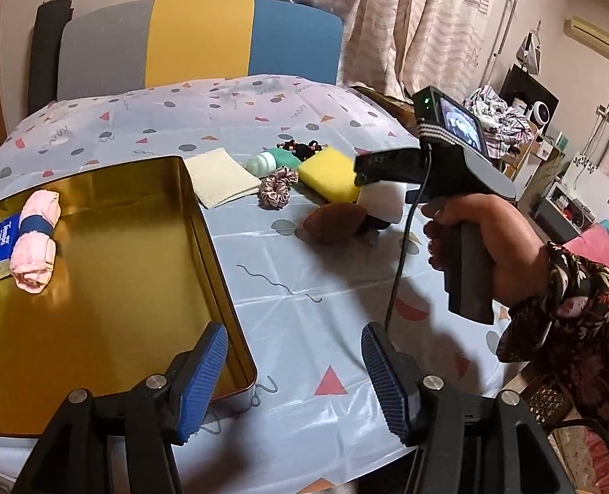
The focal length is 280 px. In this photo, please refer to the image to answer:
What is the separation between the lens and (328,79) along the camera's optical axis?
1.01 m

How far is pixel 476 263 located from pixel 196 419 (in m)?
0.20

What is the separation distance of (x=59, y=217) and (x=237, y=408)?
311 mm

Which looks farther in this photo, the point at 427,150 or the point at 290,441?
the point at 427,150

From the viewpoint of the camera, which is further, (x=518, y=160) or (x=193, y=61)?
(x=518, y=160)

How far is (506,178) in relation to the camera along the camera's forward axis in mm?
192

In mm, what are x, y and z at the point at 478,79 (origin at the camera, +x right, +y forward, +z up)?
(1261, 1469, 1200)

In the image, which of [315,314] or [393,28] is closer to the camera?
[315,314]

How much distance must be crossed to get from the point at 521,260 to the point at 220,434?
0.24 meters

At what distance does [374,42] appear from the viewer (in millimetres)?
989

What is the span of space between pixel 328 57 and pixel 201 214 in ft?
3.48

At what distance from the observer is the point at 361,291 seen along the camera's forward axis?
278mm

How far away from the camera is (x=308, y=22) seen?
2.783 ft

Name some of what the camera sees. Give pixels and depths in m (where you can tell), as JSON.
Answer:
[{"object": "blue tissue pack", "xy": [2, 252]}, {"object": "gold tin tray", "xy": [126, 170], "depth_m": 0.272}, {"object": "patterned plastic cloth", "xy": [309, 280], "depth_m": 0.273}, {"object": "brown puff", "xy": [334, 220], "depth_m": 0.304}, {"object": "rolled pink towel", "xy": [36, 248]}]

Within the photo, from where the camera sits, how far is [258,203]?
0.35m

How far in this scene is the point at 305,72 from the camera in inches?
37.83

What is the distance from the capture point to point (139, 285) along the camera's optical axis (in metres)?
0.22

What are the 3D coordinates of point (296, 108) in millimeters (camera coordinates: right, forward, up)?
(-18, 657, 354)
